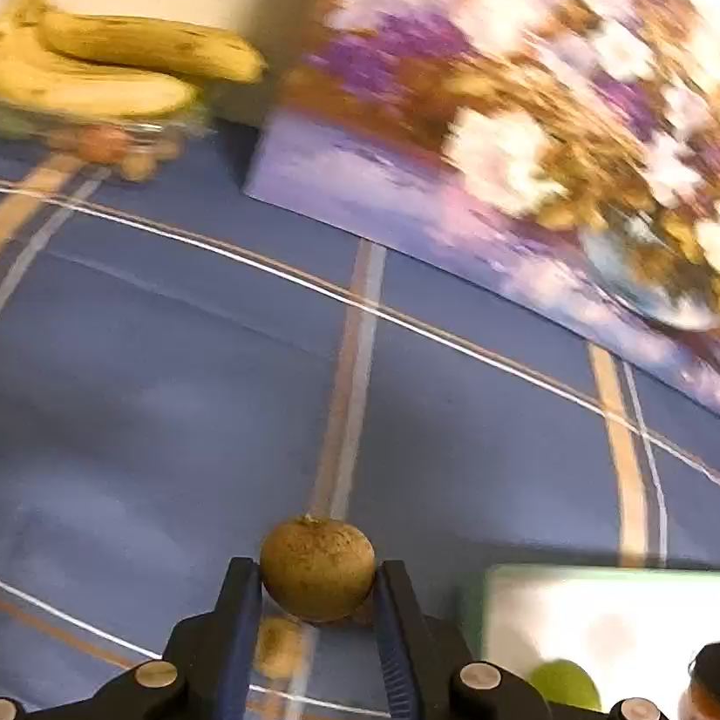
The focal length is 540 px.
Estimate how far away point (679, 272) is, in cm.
32.2
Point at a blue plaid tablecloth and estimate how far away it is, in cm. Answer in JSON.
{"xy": [41, 361], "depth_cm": 23.2}
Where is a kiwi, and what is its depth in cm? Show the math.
Position in the image: (317, 569)
Edges: (301, 622), (330, 518)
Apparent size = √((330 − 301)² + (622 − 518)²) = 108 px
Physical size ≈ 2.4 cm
Distance = focal length × physical size ÷ apparent size = 540 × 2.4 ÷ 108 = 12.0 cm
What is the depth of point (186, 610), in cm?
20.5
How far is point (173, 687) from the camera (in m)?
0.070
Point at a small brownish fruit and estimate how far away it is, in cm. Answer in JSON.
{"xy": [281, 646], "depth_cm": 19.3}
